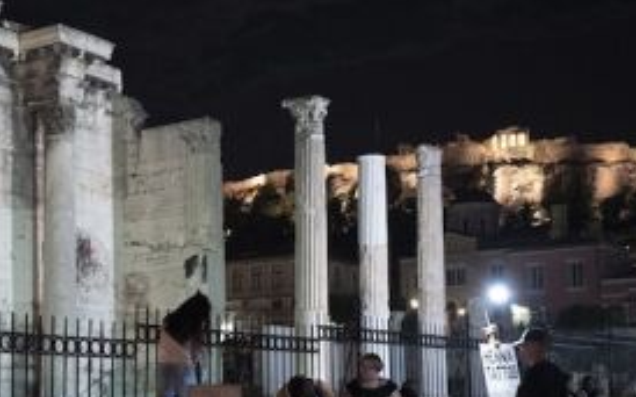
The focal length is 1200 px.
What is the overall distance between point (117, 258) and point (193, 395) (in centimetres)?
1364

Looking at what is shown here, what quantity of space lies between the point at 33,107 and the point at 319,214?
7.90m

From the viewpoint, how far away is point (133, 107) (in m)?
24.9

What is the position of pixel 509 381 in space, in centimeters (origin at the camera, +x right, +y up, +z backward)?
(207, -199, -1301)

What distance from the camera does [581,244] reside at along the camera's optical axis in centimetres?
7999

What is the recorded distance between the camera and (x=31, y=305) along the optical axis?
20.4 meters

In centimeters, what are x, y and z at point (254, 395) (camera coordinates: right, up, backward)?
(-139, -429, -2579)

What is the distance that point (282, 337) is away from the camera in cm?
1322

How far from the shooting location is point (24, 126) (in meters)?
20.7

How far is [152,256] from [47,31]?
20.3 feet

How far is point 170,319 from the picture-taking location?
11662 millimetres

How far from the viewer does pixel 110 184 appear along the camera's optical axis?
22.2 metres

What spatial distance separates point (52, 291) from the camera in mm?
19531

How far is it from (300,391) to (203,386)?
0.88 meters

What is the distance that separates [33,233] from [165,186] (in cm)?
442

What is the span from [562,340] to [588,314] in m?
52.0

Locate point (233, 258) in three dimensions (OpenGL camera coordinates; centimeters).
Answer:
(-539, -383, -7560)

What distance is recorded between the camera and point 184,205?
79.5ft
